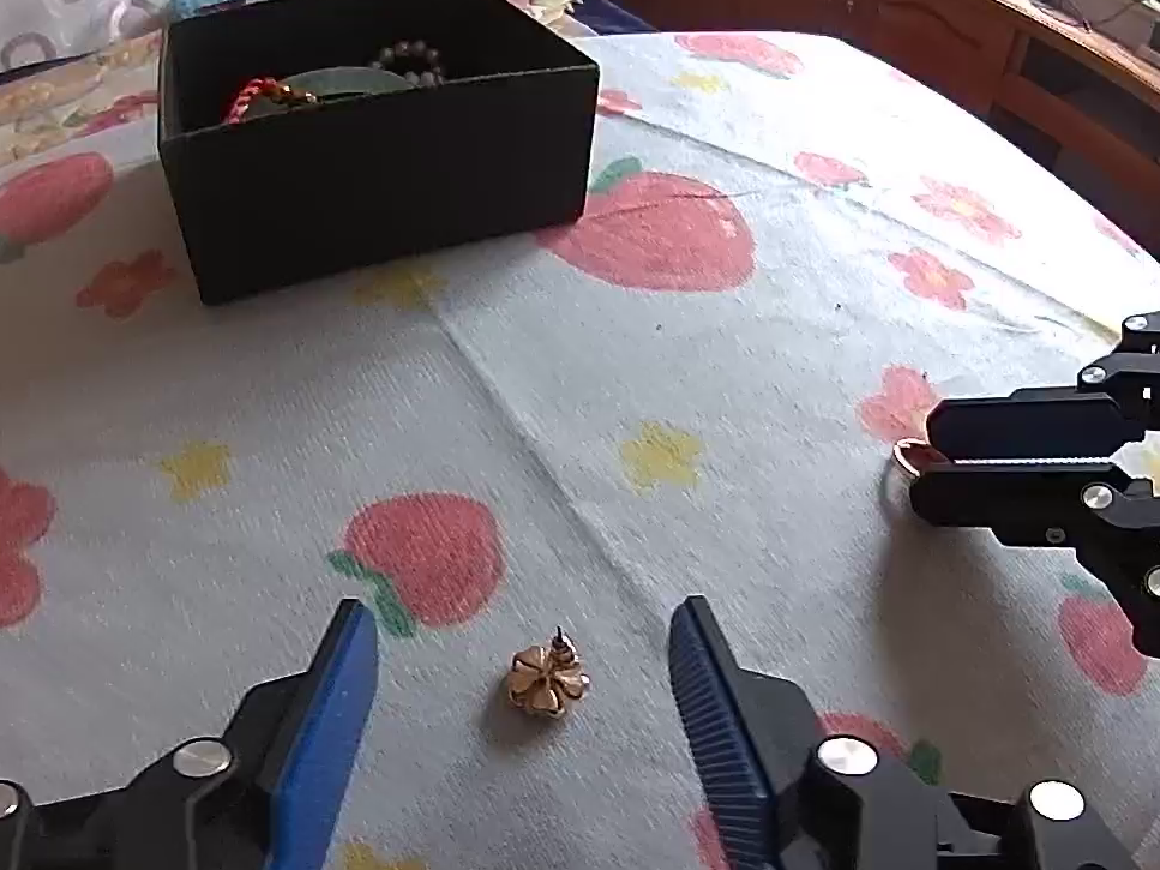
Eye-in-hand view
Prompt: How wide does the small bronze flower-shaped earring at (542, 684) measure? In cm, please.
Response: Approx. 1.5 centimeters.

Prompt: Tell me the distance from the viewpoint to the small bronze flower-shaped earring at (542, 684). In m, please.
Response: Approx. 0.133 meters.

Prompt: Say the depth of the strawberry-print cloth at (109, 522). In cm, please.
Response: Approx. 15.5 centimeters.

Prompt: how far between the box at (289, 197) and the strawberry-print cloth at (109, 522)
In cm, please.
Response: Approx. 9.9 centimeters.

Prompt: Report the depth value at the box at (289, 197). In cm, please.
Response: Approx. 19.1 centimeters.

